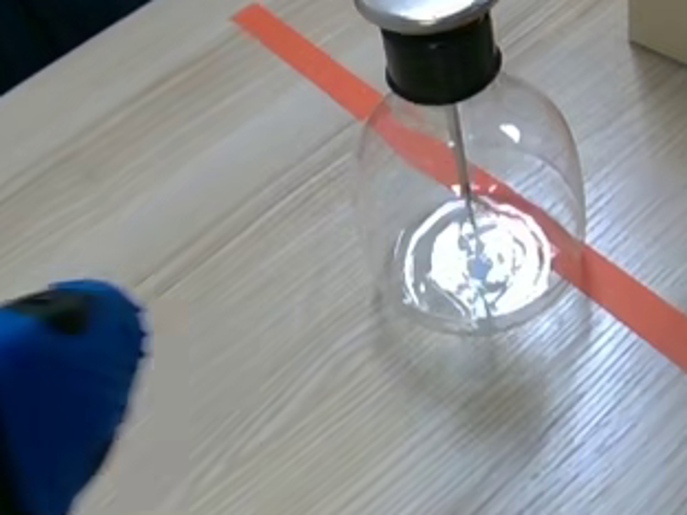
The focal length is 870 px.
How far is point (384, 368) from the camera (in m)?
0.366
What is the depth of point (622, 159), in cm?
40.4
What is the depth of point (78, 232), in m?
0.447
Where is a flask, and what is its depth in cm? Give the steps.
Position in the image: (472, 207)
Edge pixels: (361, 133), (568, 130)
Apparent size = sqrt((568 - 361)**2 + (133 - 130)**2) = 207 px
Real size ~ 7.9 cm
Depth = focal length * real size / apparent size = 870 * 7.9 / 207 = 33.2 cm
